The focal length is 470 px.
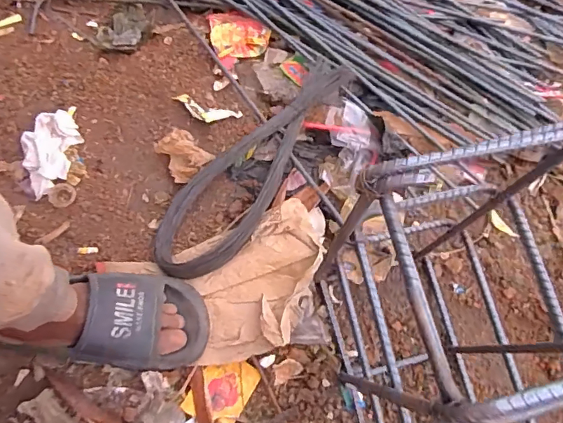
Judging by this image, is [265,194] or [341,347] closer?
[341,347]

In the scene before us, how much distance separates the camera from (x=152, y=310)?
574 millimetres

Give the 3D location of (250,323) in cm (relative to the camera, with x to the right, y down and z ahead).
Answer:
(-4.0, 14.6, 60.8)

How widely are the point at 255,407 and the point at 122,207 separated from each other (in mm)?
341

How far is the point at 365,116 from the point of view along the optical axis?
705 mm

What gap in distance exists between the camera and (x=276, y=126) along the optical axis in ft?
2.305

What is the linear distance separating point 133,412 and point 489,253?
1.729 feet

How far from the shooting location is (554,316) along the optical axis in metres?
0.392

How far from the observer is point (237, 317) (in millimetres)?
615

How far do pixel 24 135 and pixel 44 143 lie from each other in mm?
37

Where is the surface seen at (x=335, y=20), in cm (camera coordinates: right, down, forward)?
(9.2, -32.8, 80.5)

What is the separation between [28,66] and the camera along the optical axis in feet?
2.654

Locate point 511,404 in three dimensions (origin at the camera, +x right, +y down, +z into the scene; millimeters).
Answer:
(116, 97, 236)

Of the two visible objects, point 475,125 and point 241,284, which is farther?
point 475,125

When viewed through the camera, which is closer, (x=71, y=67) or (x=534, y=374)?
(x=534, y=374)

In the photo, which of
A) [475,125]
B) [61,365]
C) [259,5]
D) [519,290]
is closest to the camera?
[61,365]

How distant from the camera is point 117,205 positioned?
2.290 feet

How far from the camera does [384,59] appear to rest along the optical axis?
2.561 feet

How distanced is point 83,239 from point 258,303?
268mm

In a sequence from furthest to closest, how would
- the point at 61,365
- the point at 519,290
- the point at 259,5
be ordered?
the point at 259,5 → the point at 519,290 → the point at 61,365

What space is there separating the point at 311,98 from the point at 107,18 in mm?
424

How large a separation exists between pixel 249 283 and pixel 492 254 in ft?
1.161

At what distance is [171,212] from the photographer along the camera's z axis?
0.682 m
